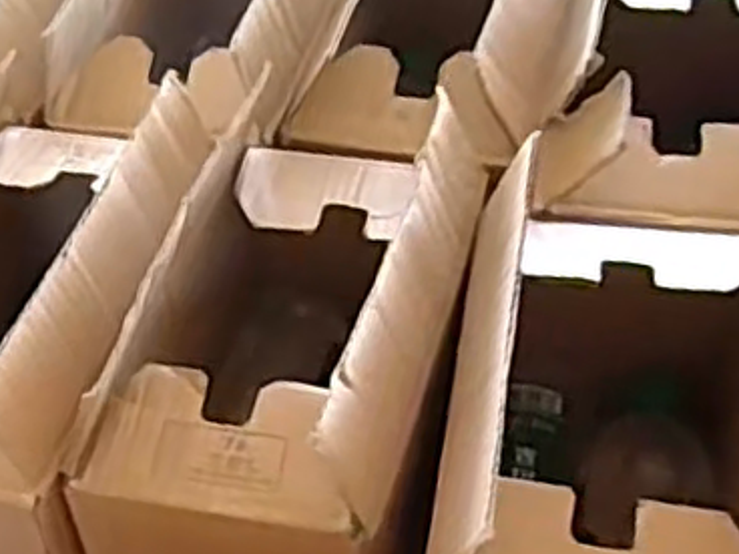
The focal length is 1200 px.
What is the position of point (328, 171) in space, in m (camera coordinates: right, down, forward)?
(-0.022, -0.056, 0.636)

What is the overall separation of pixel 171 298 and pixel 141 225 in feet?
0.185

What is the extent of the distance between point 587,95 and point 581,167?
0.042m

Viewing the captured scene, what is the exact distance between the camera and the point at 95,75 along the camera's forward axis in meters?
0.679

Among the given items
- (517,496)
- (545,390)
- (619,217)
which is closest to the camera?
(517,496)

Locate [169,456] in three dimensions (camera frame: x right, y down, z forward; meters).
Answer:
(-0.087, 0.078, 0.513)

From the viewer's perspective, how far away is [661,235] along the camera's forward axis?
585 millimetres

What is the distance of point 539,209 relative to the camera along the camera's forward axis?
2.000ft

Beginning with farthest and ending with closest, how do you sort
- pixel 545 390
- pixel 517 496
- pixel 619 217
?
1. pixel 545 390
2. pixel 619 217
3. pixel 517 496

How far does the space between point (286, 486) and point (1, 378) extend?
127mm

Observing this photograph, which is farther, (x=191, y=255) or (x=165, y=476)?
(x=191, y=255)

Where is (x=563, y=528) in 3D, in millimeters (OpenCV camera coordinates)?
(75, 99, 486)

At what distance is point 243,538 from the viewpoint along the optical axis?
2.087 feet

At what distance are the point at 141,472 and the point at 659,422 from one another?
284 mm

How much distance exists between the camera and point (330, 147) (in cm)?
65.9

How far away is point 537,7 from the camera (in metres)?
0.659

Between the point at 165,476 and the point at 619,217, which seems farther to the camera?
the point at 619,217

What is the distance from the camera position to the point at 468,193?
60.4 cm

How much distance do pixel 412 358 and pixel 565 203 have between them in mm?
127

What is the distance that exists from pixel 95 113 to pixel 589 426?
325 mm

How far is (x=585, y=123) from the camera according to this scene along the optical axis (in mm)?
612

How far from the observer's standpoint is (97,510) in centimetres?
63.7

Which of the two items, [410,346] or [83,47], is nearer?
[410,346]
